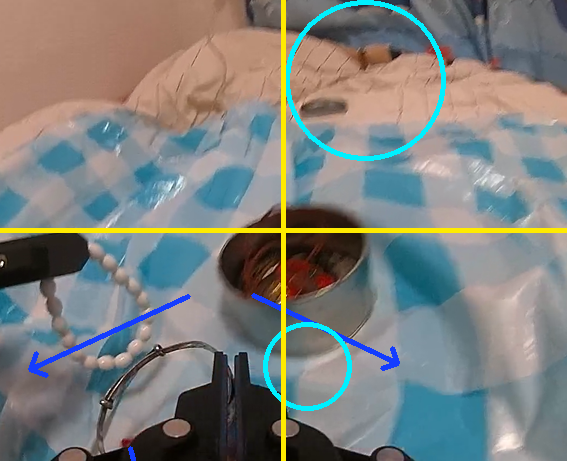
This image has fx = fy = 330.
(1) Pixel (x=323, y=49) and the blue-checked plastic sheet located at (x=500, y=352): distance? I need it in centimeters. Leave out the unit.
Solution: 99.0
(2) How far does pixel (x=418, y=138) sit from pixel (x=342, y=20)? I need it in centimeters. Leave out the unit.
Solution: 68.8
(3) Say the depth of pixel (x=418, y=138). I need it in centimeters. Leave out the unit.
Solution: 45.6
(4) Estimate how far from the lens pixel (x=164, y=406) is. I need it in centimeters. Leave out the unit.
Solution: 16.5
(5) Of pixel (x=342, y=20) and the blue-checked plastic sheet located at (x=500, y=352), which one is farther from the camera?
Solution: pixel (x=342, y=20)
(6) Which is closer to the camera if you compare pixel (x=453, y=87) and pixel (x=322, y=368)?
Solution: pixel (x=322, y=368)
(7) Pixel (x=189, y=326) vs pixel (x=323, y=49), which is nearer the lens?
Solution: pixel (x=189, y=326)
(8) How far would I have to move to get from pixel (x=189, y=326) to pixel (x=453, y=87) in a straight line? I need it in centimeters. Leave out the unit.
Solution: 74.1
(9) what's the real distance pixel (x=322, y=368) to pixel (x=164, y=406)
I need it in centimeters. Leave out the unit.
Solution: 9.5
